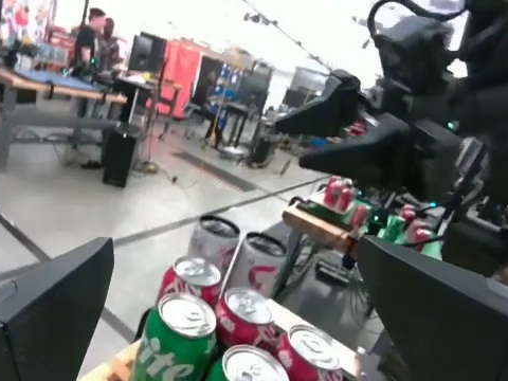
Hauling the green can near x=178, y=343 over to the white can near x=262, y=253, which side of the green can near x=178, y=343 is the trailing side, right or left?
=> left
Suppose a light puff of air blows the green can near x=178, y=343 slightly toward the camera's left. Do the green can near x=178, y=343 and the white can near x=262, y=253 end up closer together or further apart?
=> further apart
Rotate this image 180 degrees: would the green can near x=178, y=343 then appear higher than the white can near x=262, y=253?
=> yes
